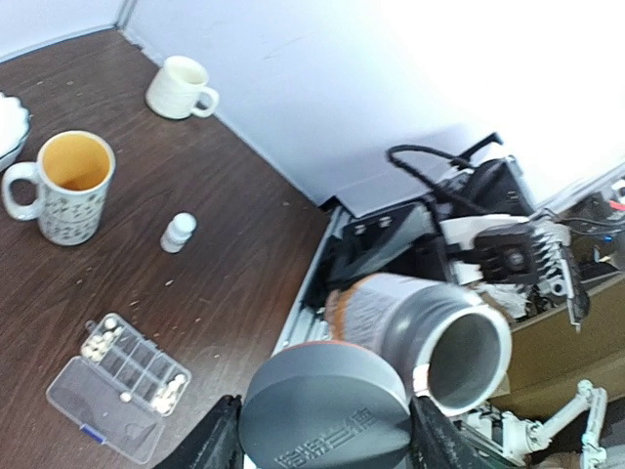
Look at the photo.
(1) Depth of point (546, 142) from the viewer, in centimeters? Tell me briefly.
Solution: About 55.3 cm from the camera.
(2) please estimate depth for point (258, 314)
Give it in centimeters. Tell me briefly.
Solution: Maybe 48.9 cm.
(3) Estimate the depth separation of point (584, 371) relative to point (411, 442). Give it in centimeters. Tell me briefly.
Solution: Just about 159.2 cm.
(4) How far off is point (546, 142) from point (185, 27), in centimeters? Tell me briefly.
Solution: They're about 83.1 cm apart.
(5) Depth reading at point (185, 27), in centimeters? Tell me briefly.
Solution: Point (185, 27) sits about 59.6 cm away.
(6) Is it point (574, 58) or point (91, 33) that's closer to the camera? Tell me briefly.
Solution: Pretty sure it's point (574, 58).
